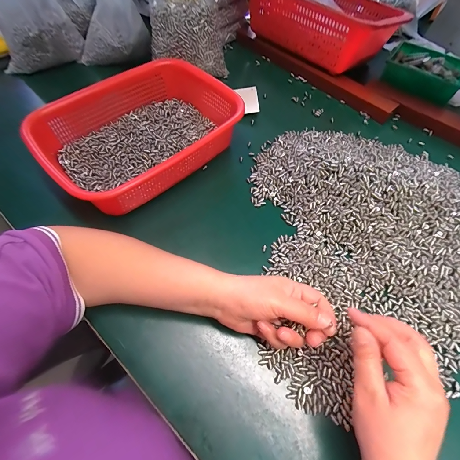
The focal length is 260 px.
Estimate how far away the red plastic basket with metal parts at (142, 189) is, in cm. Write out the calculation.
Edge pixels: (50, 176), (230, 87)
Real size ≈ 32.2 cm
Size in the image = √((230 - 50)² + (176 - 87)²) = 201 px
Depth = focal length × real size / size in the image = 260 × 32.2 / 201 = 41.7 cm
